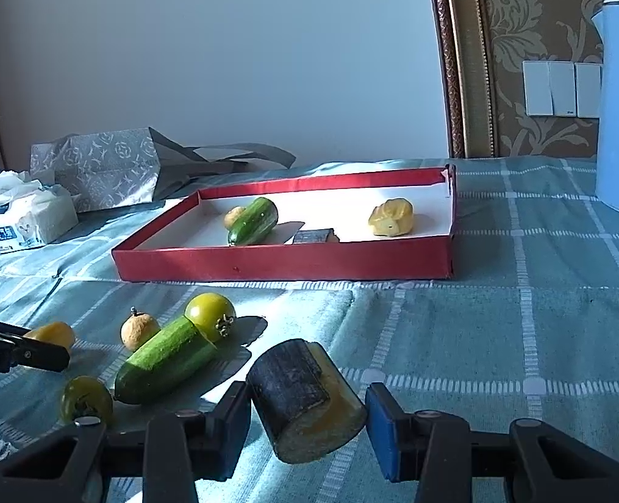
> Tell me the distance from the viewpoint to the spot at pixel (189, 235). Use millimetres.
Around 512 mm.
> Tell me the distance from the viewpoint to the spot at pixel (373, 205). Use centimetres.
Estimated at 48.6 cm.
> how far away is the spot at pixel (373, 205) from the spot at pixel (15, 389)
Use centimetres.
Around 38.6 cm.
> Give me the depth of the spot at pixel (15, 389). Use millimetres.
280 mm or so.
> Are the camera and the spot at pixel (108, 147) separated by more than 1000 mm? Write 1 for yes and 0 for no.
0
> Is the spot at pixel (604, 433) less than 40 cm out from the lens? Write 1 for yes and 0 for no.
1
